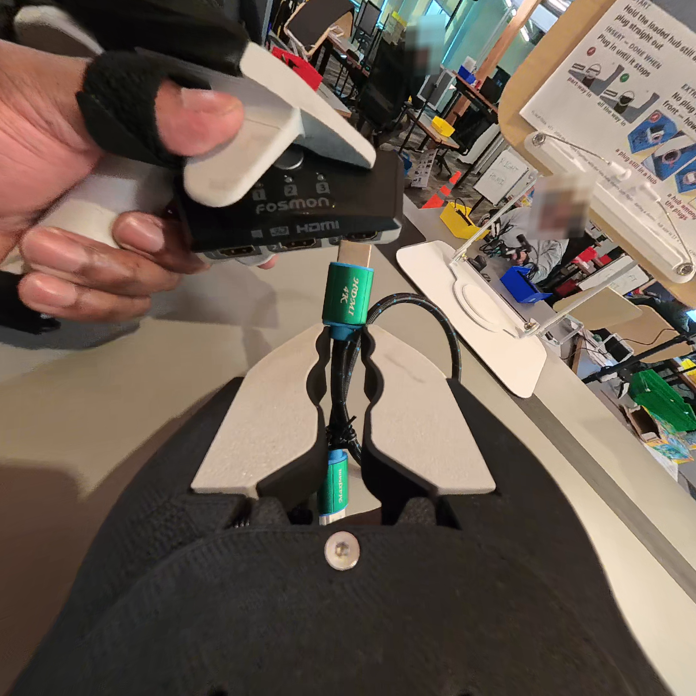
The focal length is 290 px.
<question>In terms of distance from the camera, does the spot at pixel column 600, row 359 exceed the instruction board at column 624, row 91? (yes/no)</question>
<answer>Yes.</answer>
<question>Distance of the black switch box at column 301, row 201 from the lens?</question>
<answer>11.9 centimetres.</answer>
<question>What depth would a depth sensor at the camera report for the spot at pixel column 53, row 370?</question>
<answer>13.4 centimetres.</answer>
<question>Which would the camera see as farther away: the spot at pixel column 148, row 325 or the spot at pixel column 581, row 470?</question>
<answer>The spot at pixel column 581, row 470.</answer>
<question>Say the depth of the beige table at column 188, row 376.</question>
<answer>16.1 centimetres.</answer>
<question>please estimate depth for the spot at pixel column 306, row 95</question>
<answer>10.7 centimetres.</answer>
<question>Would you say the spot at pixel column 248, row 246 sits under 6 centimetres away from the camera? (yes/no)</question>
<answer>No.</answer>
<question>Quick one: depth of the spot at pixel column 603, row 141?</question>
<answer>29.5 centimetres.</answer>
